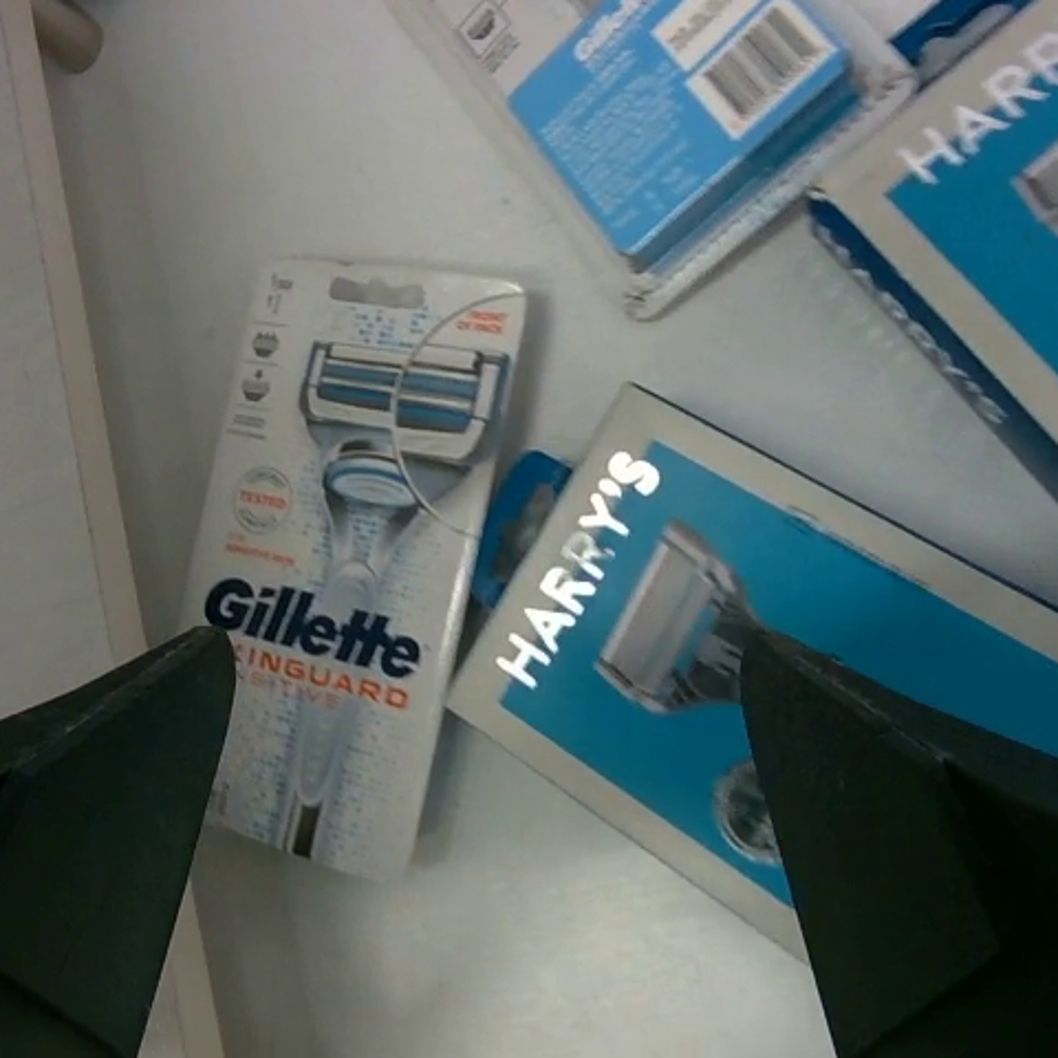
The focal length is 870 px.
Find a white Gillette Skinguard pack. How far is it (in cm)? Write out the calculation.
Location: (362, 430)
Opposite edges: (273, 843), (396, 265)
Size in pixels = sqrt((396 - 273)**2 + (843 - 265)**2) = 591 px
Actual size ~ 19.9 cm
Distance from the camera = focal length * actual size / size in pixels = 870 * 19.9 / 591 = 29.3 cm
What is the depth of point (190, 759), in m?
0.129
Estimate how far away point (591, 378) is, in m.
0.287
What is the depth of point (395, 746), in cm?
27.9
